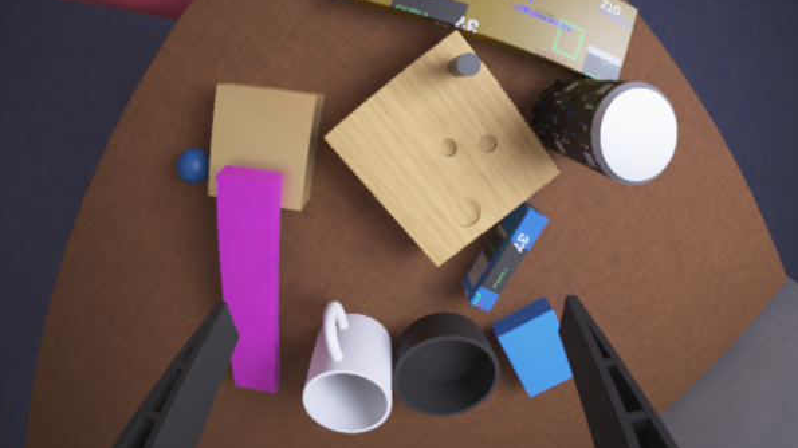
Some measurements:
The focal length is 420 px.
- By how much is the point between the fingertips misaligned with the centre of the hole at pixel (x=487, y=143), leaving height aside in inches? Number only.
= 3
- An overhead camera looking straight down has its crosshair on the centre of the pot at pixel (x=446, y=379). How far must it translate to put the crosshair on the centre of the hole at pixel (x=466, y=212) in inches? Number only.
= 6
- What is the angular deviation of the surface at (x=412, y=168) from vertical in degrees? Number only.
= 90
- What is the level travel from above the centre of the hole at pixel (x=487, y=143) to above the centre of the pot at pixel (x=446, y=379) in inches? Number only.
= 8
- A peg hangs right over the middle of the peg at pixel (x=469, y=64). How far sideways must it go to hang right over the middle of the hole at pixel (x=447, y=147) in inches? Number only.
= 2
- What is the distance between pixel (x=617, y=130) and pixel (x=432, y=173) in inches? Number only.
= 5
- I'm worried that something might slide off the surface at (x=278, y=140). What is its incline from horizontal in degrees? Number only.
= 0
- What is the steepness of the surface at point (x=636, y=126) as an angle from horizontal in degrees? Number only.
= 0
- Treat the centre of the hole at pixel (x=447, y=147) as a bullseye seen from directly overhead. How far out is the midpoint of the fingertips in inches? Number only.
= 2
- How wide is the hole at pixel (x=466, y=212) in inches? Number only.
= 1
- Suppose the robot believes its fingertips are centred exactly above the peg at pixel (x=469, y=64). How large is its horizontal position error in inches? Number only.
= 4
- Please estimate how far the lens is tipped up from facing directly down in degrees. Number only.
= 19
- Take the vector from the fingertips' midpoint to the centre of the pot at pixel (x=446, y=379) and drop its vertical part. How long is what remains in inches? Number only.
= 8
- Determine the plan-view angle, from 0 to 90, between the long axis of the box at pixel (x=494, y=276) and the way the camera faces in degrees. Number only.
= 30
